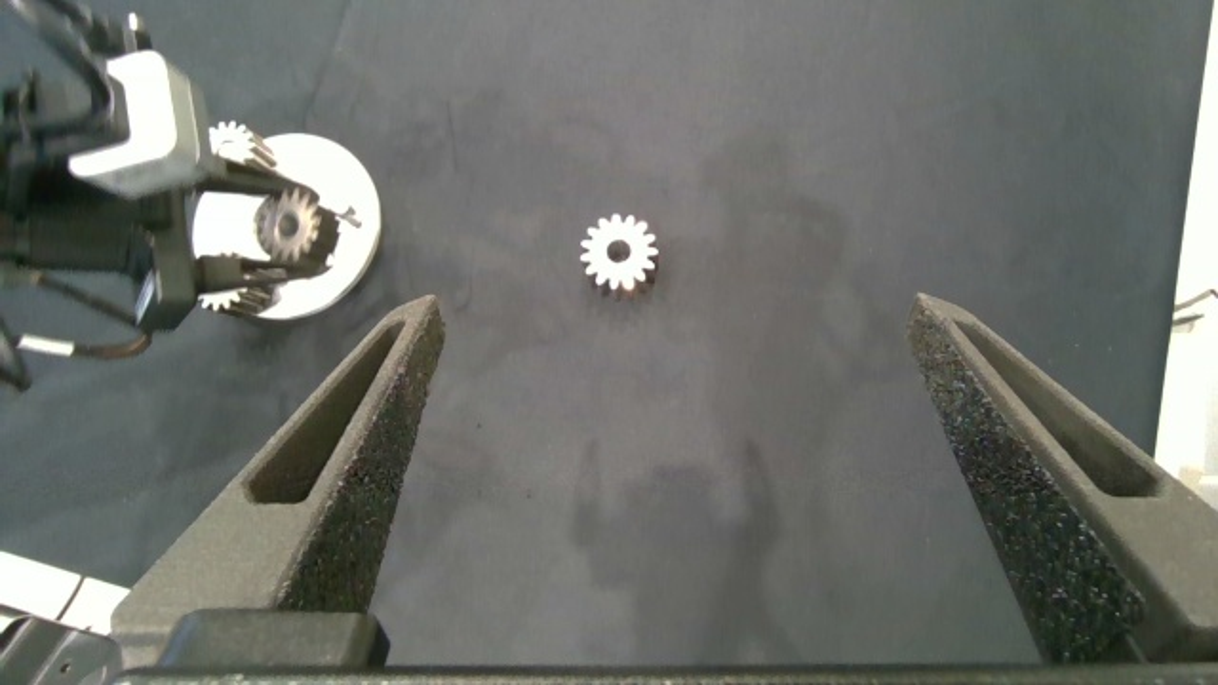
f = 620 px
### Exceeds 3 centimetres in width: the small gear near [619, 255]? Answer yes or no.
Yes

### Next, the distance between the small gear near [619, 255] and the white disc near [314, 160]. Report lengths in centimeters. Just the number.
23.6

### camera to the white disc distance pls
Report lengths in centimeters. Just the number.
44.9

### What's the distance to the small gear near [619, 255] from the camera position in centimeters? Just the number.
42.1

